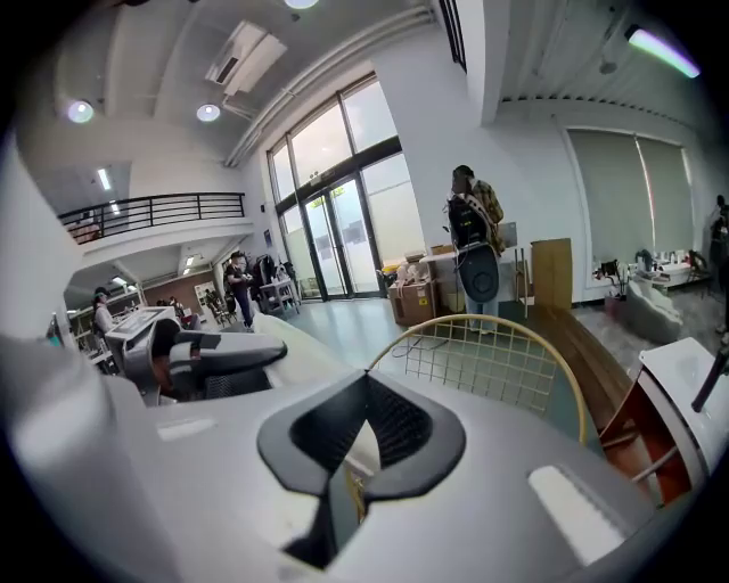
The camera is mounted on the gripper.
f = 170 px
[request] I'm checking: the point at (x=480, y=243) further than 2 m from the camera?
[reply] No.
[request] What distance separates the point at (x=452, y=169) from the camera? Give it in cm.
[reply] 183.1 cm or so.
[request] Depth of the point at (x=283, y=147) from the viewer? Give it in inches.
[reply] It's about 133.6 in away.
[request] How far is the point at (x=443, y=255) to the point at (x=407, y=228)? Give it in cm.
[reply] Estimated: 109.1 cm.
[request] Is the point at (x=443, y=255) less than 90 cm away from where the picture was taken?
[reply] No.
